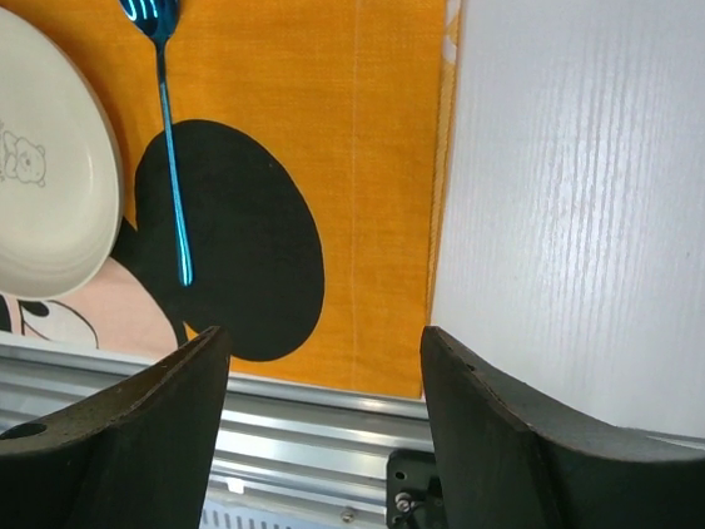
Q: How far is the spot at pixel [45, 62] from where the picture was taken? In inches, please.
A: 11.6 inches
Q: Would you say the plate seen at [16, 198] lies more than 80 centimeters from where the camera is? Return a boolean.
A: false
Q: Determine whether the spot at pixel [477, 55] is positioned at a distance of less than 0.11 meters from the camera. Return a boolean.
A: false
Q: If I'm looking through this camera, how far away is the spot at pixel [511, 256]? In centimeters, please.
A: 28.3 centimeters
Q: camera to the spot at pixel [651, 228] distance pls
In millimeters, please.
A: 260 millimeters
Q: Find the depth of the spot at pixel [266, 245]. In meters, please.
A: 0.314 meters
